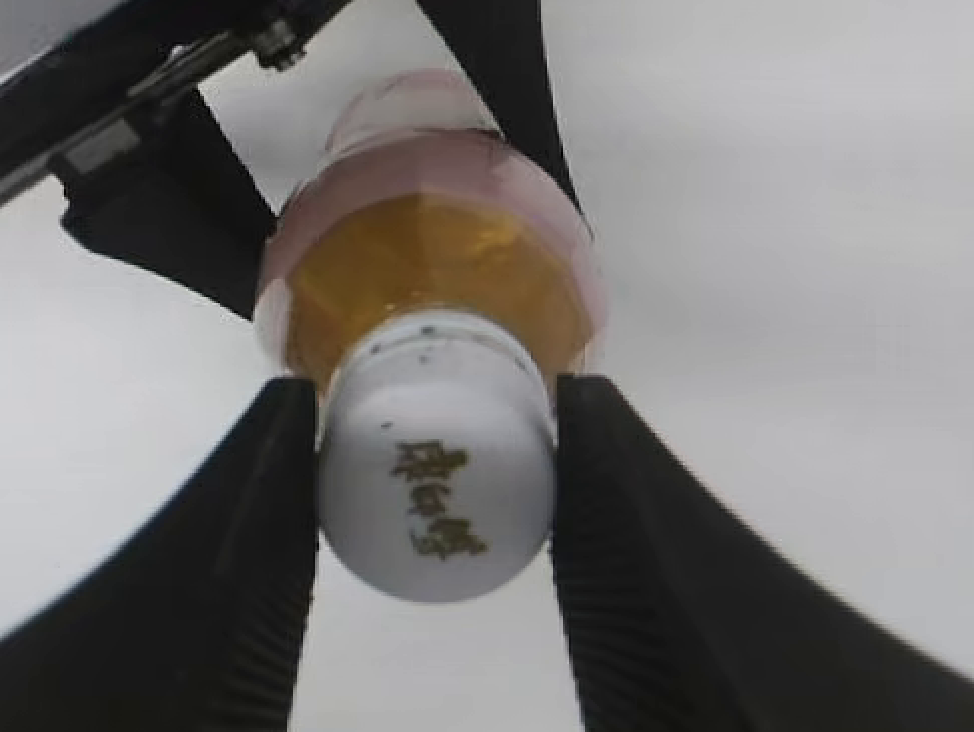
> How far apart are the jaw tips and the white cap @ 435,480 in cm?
1.2
